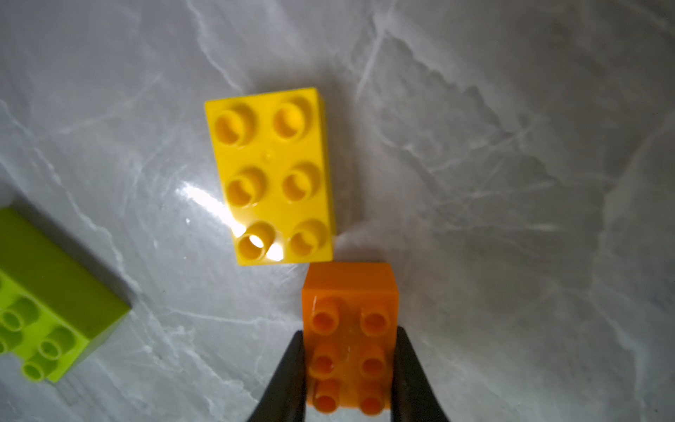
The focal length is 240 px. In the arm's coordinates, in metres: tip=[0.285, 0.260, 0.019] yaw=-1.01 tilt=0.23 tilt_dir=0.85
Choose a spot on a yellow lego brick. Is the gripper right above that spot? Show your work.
Yellow lego brick: pixel (268, 129)
Spot straight below the gripper: (337, 345)
Offset right in the image ≈ -0.019 m
Offset up in the image ≈ 0.077 m
Image right, in the arm's axes = (cos(yaw), sin(yaw)) = (cos(-1.01), sin(-1.01)) = (0.532, -0.847)
Image up, in the arm's axes = (-sin(yaw), cos(yaw)) = (0.847, 0.532)
Move = offset right × image right + offset up × image up = -0.019 × (0.532, -0.847) + 0.077 × (0.847, 0.532) = (0.055, 0.057) m
Target = tip + move = (0.285, 0.260) + (0.055, 0.057) = (0.340, 0.317) m
Length of the move = √(0.055² + 0.057²) = 0.079 m
Lined up (within 0.02 m)? 0.079 ≥ 0.02, so no
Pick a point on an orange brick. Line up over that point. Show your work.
Orange brick: pixel (350, 292)
Spot straight below the gripper: (337, 345)
Offset right in the image ≈ 0.004 m
Offset up in the image ≈ 0.029 m
Image right, in the arm's axes = (cos(yaw), sin(yaw)) = (cos(-1.01), sin(-1.01)) = (0.532, -0.847)
Image up, in the arm's axes = (-sin(yaw), cos(yaw)) = (0.847, 0.532)
Move = offset right × image right + offset up × image up = 0.004 × (0.532, -0.847) + 0.029 × (0.847, 0.532) = (0.027, 0.012) m
Target = tip + move = (0.285, 0.260) + (0.027, 0.012) = (0.312, 0.272) m
Length of the move = √(0.027² + 0.012²) = 0.030 m
Already lined up (within 0.02 m)? 0.030 ≥ 0.02, so no
